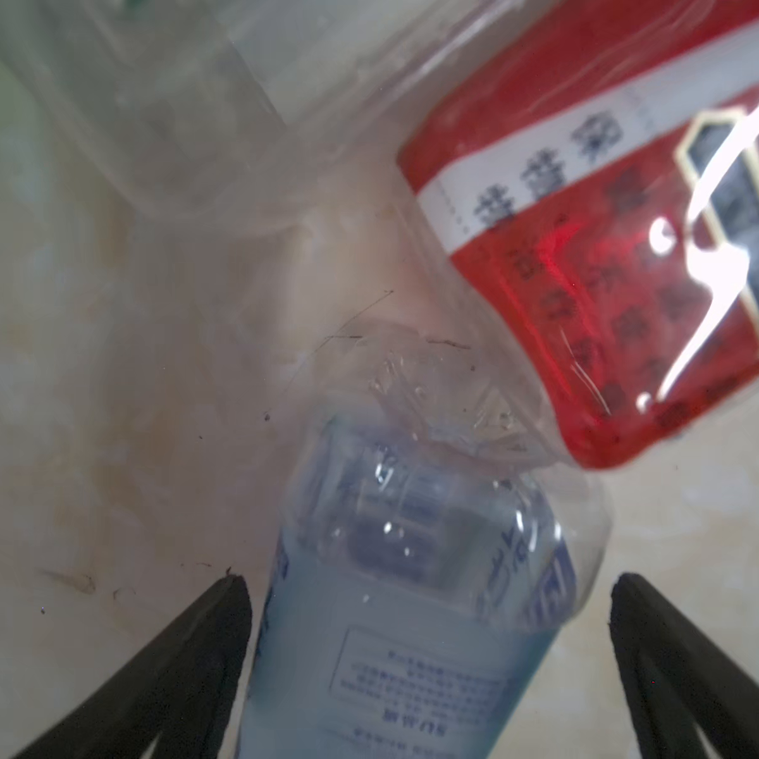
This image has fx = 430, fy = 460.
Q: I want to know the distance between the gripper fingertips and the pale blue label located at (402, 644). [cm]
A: About 2.3 centimetres
